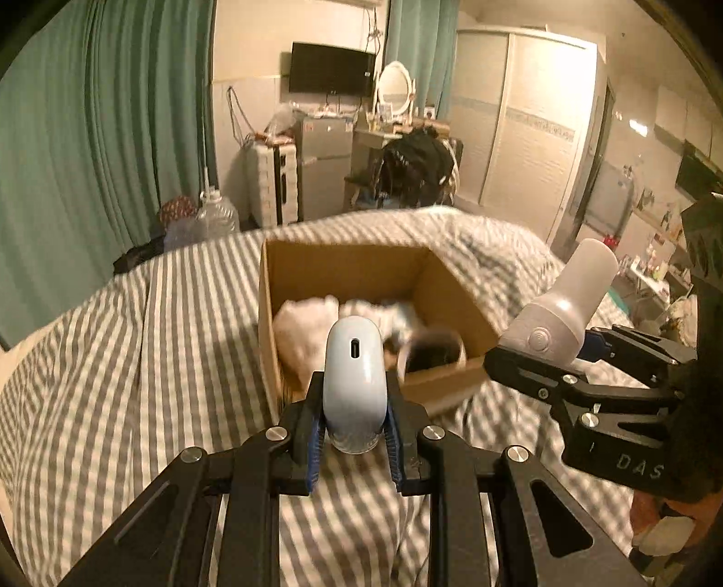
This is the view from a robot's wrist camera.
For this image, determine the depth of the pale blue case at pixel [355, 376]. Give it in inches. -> around 3.4 inches
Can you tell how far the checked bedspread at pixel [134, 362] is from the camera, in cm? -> around 24.1 centimeters
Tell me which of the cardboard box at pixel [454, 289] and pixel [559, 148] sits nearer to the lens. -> the cardboard box at pixel [454, 289]
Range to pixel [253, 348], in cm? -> around 30.8 centimeters
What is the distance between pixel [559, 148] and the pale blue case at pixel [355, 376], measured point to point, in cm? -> around 256.7 centimeters
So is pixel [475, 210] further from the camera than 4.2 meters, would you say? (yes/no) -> no
